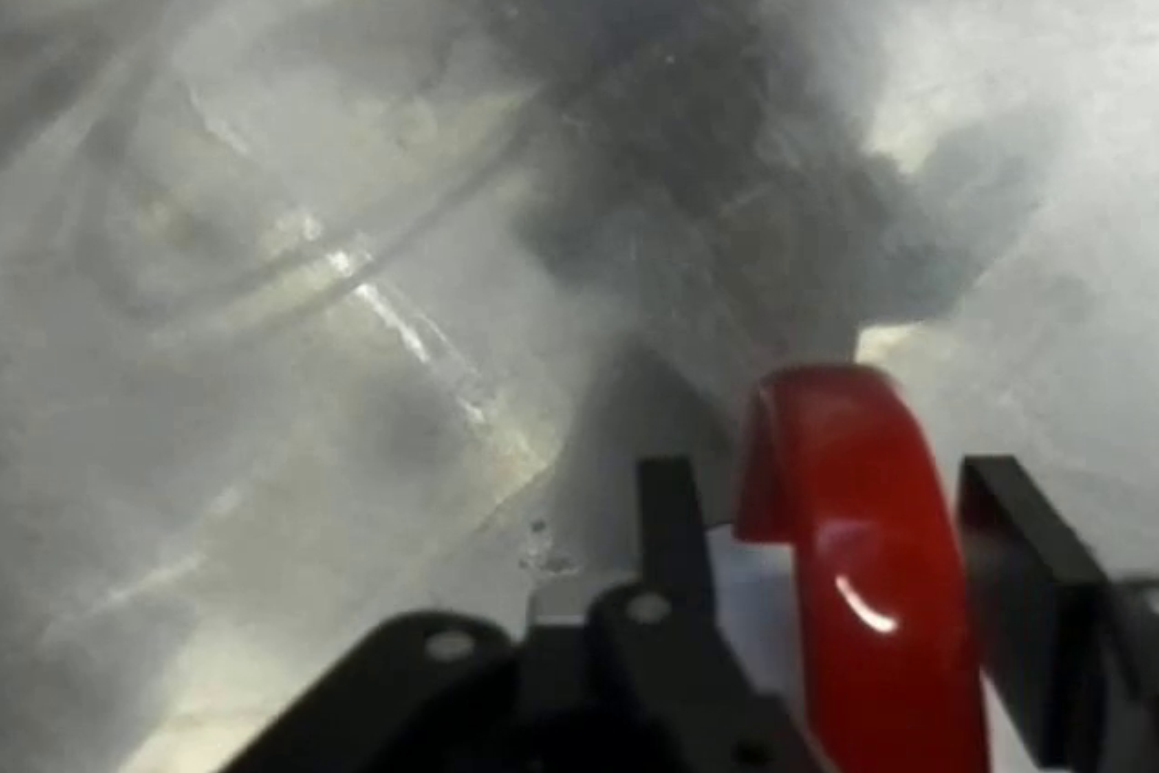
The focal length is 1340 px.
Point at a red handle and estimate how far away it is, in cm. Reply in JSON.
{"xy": [841, 493], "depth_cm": 14.5}
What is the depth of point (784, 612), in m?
0.150
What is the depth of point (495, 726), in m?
0.116
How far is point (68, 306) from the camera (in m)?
0.215
